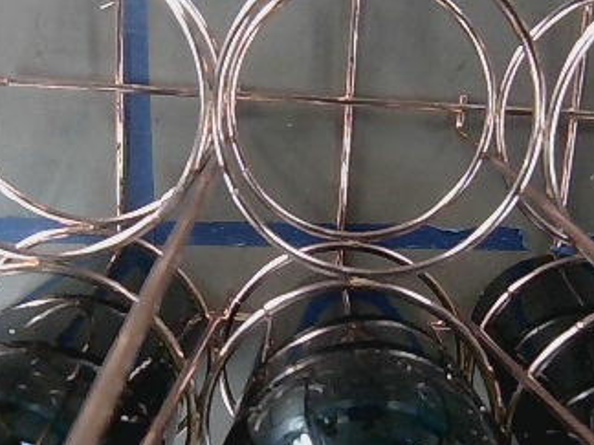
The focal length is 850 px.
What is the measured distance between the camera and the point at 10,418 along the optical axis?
0.18 m

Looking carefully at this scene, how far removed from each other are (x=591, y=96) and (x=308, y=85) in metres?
0.11

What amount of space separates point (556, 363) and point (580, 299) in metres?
0.04

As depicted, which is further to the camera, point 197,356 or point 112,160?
point 112,160

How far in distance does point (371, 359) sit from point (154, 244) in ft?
0.46

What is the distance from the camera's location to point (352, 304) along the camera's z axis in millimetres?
277

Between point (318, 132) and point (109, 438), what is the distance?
0.17m

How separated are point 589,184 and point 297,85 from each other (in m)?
0.12

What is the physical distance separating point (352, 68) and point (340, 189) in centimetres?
4.6

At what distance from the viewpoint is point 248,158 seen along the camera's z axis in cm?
33.7

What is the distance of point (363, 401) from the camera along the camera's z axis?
19.3cm

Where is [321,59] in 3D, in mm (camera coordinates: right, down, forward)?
(10, -62, 331)

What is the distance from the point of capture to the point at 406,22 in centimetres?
32.8

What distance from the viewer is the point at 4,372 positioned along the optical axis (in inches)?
7.56

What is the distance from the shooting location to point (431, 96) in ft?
1.09

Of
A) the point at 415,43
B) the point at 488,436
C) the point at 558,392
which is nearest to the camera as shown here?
the point at 488,436

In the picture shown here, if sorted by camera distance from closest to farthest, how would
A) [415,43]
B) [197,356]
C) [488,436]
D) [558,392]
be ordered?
1. [488,436]
2. [558,392]
3. [197,356]
4. [415,43]

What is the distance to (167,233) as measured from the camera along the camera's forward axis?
1.108 feet

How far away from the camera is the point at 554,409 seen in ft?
0.76

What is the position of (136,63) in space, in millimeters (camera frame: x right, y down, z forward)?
(-61, -60, 331)

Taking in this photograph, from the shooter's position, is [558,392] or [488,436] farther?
[558,392]

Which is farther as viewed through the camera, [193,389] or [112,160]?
[112,160]

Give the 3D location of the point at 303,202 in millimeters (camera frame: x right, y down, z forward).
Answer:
(3, -8, 340)
